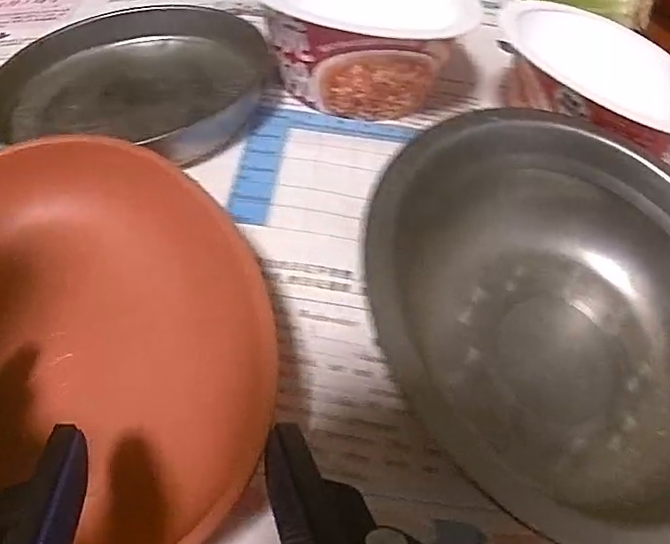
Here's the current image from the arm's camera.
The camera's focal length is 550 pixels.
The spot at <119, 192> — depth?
166 millimetres
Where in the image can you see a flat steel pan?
<125, 79>
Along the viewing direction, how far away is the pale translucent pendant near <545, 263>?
pale translucent pendant not found
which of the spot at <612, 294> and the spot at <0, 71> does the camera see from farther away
the spot at <0, 71>
